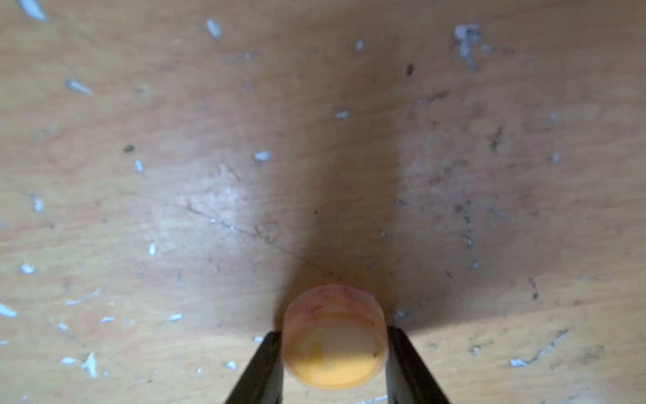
Prompt: Find the real distance, not the image one, between the point at column 211, row 130 and the lid at column 334, row 337. Tell me briefly.
Response: It's about 63 mm.

Prompt: Depth reading at the lid at column 334, row 337? Tell me briefly.
Response: It's 85 mm away.

Prompt: Identify whichever of the point at column 134, row 300 and the point at column 479, row 158 lies farther from the camera. Tell me briefly.
Response: The more distant is the point at column 134, row 300.

